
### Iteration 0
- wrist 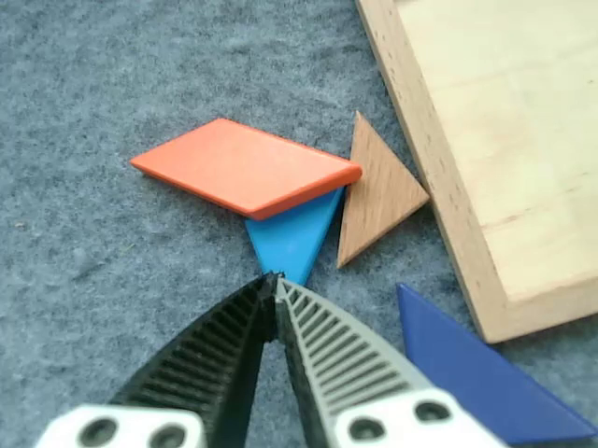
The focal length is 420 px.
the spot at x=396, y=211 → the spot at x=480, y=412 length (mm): 56
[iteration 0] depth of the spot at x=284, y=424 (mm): 130
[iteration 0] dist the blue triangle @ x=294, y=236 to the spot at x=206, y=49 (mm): 71

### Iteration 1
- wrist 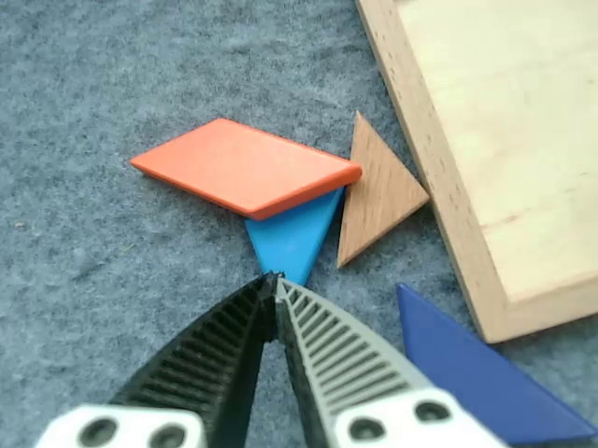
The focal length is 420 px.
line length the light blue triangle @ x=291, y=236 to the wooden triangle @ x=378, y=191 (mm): 28
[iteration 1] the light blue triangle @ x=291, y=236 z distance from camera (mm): 123

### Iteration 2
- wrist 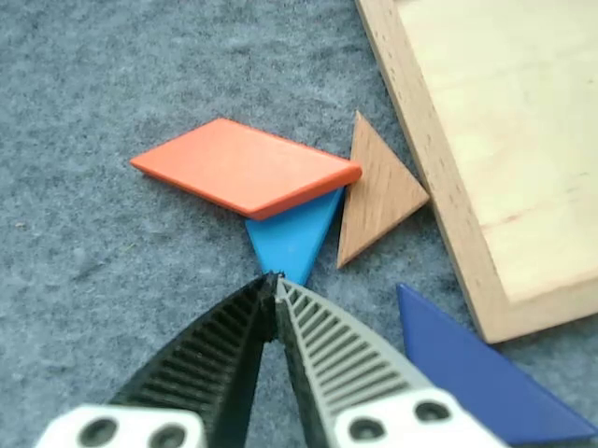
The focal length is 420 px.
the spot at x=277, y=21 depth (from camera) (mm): 139
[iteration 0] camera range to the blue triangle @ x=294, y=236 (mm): 123
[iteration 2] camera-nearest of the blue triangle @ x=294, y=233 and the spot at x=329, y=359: spot at x=329, y=359
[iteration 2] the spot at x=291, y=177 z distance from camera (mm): 117
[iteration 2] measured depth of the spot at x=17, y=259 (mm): 147
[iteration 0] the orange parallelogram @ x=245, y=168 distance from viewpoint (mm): 121
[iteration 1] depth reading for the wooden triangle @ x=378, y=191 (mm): 120
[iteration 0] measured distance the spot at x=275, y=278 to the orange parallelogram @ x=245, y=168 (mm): 33
